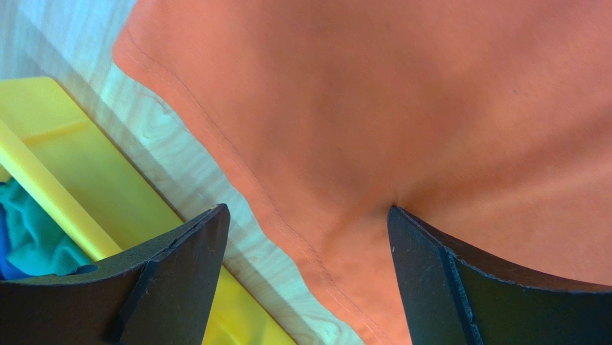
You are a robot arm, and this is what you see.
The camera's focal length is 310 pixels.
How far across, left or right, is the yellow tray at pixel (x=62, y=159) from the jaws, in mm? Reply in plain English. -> The lateral offset of the yellow tray at pixel (x=62, y=159) from the gripper fingertips is 153 millimeters left.
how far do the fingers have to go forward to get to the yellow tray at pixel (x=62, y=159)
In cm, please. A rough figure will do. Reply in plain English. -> The gripper's remaining advance to be level with the yellow tray at pixel (x=62, y=159) is 5 centimeters.
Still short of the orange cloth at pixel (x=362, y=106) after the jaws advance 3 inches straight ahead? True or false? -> False
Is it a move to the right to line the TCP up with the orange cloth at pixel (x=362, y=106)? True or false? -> True
